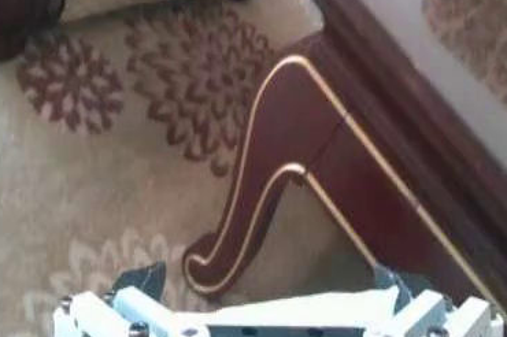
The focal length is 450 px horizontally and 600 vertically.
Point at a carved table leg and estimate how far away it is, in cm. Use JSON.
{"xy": [291, 123], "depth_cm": 62.5}
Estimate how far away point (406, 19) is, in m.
0.55
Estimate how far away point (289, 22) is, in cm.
158.3
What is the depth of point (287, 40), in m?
1.50
